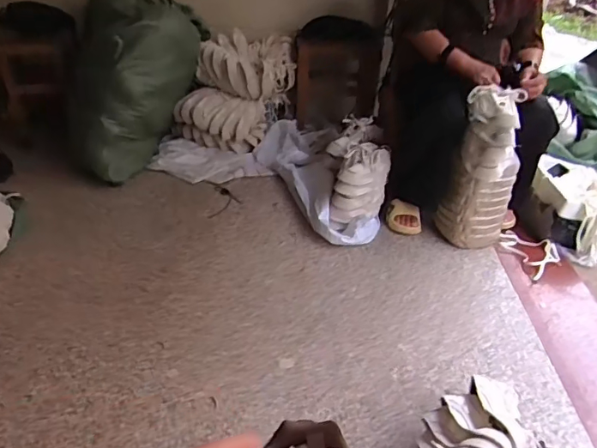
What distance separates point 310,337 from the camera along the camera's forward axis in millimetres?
1185

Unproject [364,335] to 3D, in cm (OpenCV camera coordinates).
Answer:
(16.1, 26.8, 119.7)

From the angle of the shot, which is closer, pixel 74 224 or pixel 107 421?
pixel 107 421

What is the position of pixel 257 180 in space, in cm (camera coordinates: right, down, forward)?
(-14.7, -15.7, 179.3)

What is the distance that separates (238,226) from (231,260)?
203 millimetres

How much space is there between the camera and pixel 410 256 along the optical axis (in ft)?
4.820

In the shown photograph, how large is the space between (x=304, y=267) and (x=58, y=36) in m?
1.527

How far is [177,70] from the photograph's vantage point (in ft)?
5.703

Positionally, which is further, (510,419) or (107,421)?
(107,421)

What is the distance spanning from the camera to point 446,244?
1541 mm

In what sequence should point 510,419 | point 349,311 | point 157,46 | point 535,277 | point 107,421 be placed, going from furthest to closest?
1. point 157,46
2. point 535,277
3. point 349,311
4. point 107,421
5. point 510,419

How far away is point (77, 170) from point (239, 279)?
85.2cm

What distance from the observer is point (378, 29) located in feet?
6.784

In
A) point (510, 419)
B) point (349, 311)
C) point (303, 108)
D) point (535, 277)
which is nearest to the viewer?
point (510, 419)

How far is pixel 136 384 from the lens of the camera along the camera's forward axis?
1.047m

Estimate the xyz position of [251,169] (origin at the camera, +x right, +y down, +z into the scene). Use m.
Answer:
(-0.173, -0.202, 1.834)

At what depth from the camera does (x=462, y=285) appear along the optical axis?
138.5cm

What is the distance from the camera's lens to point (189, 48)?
1758 mm

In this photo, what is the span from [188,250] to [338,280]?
43.2 cm

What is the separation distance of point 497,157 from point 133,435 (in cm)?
111.0

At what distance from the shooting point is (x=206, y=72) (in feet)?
6.047

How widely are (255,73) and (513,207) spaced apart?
1003 mm

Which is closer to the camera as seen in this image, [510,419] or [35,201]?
[510,419]
